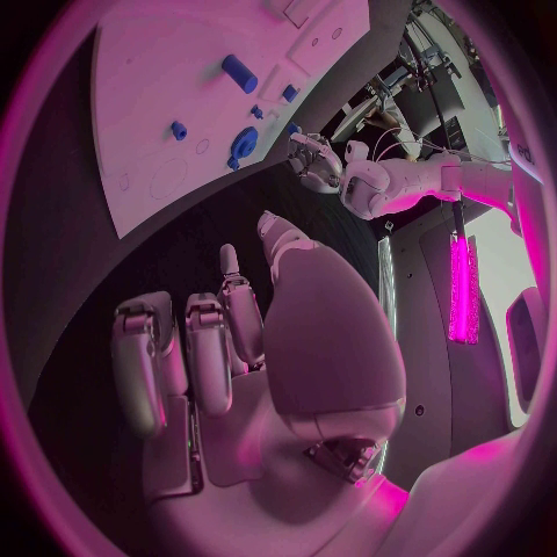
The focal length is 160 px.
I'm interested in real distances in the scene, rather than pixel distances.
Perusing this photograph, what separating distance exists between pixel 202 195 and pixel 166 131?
0.765 feet

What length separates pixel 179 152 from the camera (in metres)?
0.159

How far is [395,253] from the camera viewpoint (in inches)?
81.15

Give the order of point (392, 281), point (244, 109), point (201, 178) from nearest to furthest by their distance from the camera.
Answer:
point (244, 109) < point (201, 178) < point (392, 281)

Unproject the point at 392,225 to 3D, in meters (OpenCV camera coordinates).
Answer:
(2.181, -0.784, 2.335)

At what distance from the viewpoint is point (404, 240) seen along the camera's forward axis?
200.7 cm

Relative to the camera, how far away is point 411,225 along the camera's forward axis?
6.634 feet

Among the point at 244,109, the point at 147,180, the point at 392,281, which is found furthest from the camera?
the point at 392,281

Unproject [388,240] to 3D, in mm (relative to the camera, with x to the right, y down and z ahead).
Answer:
(2044, -548, 2345)

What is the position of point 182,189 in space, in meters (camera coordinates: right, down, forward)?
(-0.160, -0.125, 0.230)

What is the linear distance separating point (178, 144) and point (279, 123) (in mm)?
249

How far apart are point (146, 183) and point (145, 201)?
3.0 cm

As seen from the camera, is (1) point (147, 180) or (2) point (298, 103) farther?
(2) point (298, 103)

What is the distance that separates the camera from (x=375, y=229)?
2433mm

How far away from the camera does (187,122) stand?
0.429ft

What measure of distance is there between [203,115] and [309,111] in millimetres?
362

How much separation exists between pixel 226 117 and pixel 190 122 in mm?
64

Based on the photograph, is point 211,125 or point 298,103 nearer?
point 211,125

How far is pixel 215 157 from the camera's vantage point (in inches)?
9.27

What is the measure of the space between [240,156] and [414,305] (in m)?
1.958

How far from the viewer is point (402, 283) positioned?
5.318ft

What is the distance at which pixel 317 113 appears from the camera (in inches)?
15.23
